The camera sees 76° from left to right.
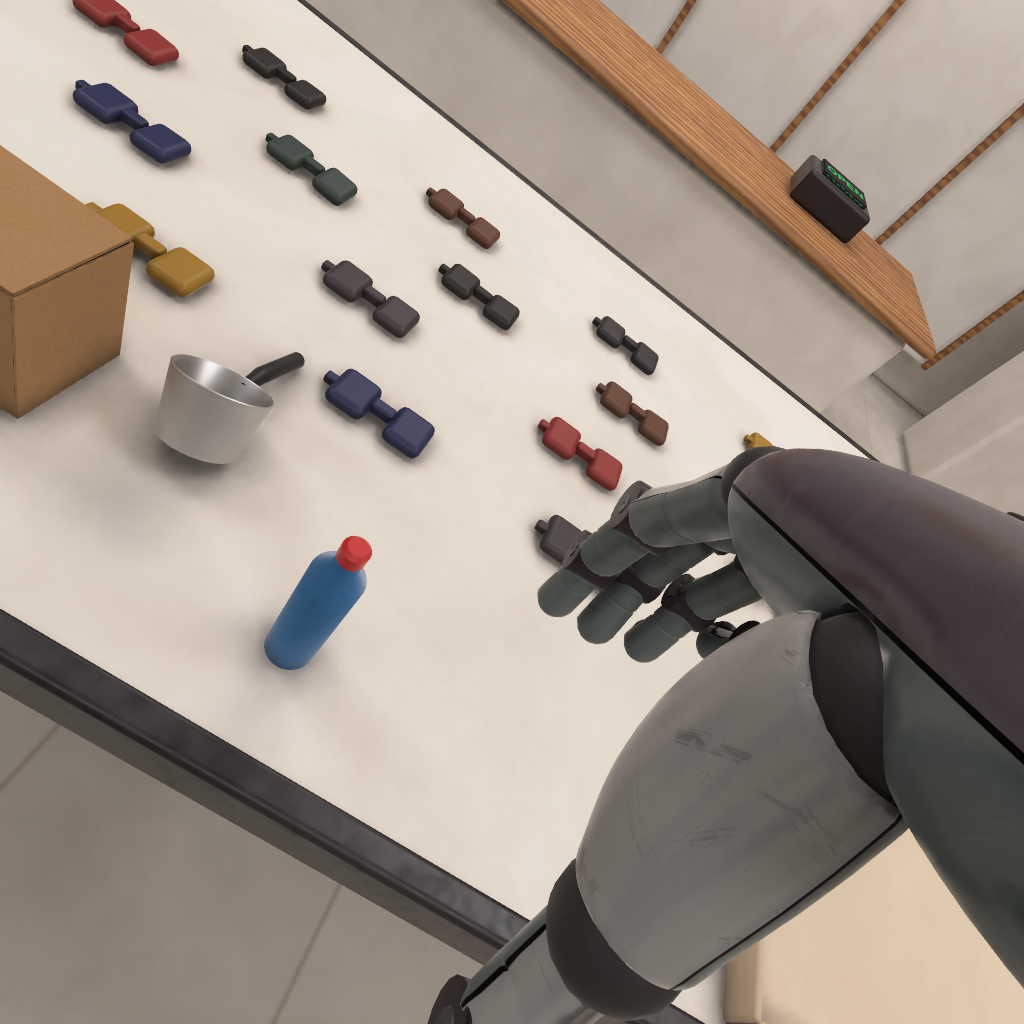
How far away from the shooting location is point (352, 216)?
1139 mm

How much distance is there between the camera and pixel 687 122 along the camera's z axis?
270.2 cm

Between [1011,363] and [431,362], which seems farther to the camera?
[1011,363]

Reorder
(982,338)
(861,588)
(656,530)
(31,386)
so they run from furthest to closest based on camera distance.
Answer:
1. (982,338)
2. (31,386)
3. (656,530)
4. (861,588)

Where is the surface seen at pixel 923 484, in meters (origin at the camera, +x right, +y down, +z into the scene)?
(0.057, -0.004, 0.091)

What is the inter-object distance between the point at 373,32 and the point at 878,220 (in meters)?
3.029

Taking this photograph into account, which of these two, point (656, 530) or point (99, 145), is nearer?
point (656, 530)

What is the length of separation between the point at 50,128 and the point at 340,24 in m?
2.406

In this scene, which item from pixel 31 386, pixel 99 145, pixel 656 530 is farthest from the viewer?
pixel 99 145

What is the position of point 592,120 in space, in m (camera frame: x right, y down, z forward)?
(0.330, -1.603, 2.685)

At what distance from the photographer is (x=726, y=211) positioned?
9.002 ft

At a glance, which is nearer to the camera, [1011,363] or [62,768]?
[62,768]

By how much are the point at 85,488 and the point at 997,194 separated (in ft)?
15.402

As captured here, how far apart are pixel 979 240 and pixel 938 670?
4899mm

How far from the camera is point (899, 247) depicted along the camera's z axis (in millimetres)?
3981

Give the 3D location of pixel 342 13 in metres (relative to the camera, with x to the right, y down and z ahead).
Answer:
(-0.704, -2.069, 2.722)

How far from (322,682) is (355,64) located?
1.414 meters

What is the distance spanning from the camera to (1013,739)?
0.056 m

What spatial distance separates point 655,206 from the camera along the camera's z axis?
9.244ft

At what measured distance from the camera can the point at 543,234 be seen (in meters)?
1.478

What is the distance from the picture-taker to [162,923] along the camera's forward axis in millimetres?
1115

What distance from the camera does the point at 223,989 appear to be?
110.9cm

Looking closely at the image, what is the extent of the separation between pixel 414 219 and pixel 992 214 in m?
4.009
